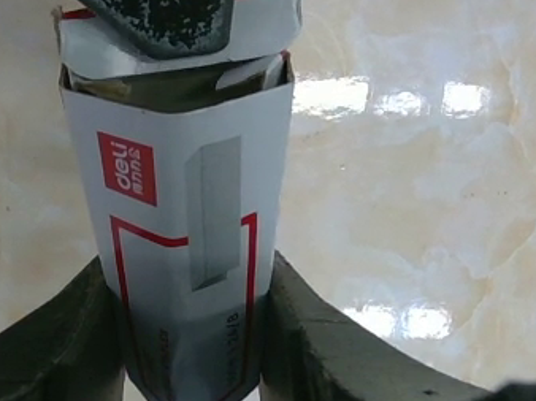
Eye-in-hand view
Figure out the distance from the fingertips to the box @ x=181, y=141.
roughly 0.071 metres
